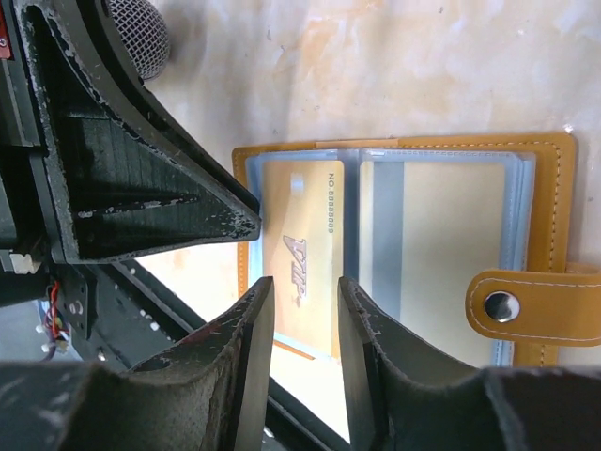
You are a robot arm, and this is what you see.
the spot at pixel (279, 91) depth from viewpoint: 19.9 centimetres
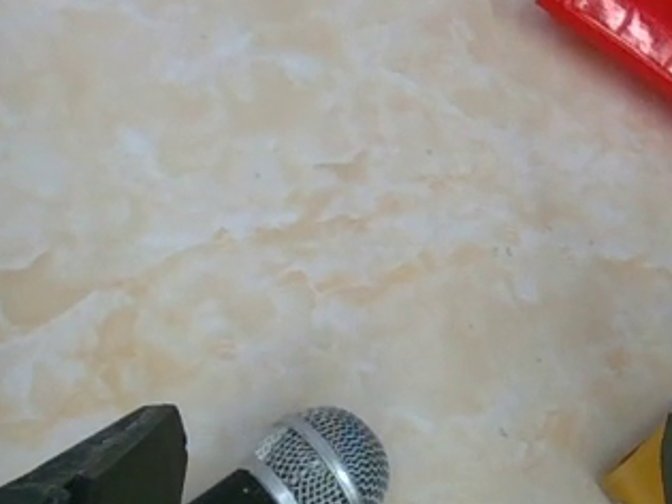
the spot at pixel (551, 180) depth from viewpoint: 45.9 centimetres
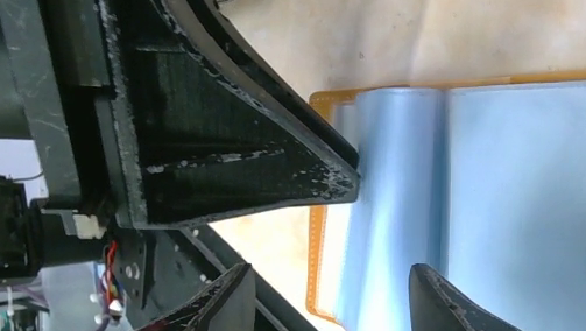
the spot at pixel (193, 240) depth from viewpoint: 37.1 centimetres
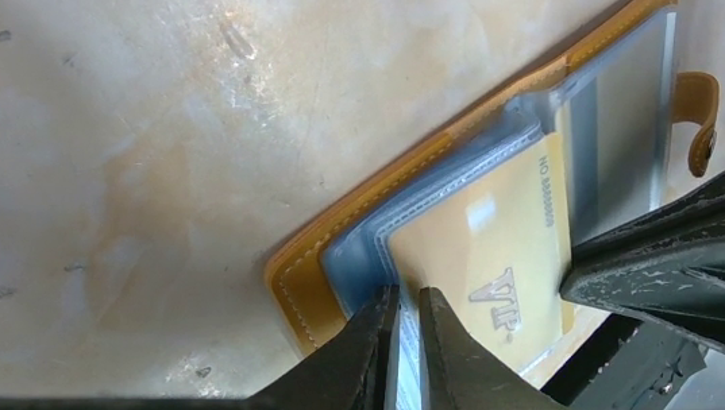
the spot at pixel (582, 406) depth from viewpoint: 28.3 centimetres
